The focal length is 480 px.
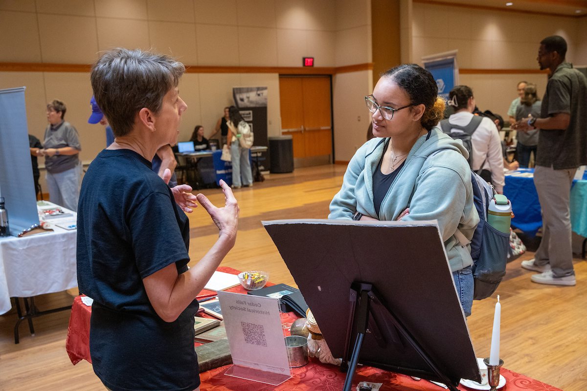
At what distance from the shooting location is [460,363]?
3.47 ft

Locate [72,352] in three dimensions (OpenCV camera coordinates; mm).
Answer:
(-994, 704, 2150)

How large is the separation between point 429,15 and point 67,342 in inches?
551

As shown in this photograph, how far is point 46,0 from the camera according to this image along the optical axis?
30.4ft

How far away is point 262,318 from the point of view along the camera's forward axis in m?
1.24

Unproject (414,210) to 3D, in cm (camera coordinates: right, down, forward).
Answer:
(34, 4, 136)

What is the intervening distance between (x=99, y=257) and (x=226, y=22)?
11443mm

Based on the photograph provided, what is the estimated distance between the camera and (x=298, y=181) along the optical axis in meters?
10.7

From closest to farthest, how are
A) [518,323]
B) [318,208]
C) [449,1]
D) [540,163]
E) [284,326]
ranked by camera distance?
[284,326]
[518,323]
[540,163]
[318,208]
[449,1]

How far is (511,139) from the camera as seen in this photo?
344 inches

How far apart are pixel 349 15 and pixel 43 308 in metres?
11.2

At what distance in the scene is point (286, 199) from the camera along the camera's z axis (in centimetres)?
820

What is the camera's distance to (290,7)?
12492 millimetres

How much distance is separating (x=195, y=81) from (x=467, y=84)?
28.3 ft

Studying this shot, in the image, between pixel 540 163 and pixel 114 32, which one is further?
pixel 114 32

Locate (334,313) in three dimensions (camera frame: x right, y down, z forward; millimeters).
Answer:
(97, 282, 1143)

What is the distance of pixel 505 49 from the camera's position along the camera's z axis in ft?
51.8

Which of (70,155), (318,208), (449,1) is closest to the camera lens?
(70,155)

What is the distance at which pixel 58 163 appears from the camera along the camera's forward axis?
228 inches

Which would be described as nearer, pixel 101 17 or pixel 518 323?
pixel 518 323

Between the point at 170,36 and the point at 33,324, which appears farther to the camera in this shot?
the point at 170,36

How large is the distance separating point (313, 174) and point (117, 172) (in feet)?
35.7

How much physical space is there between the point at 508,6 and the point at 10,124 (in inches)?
621
